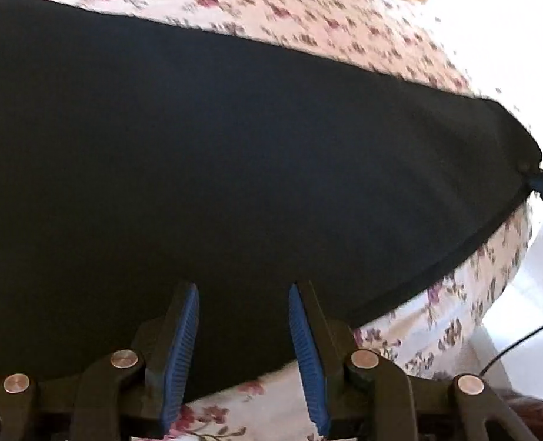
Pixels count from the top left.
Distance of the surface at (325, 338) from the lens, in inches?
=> 3.5 in
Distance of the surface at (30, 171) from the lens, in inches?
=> 5.4 in
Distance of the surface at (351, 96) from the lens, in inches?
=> 10.9 in
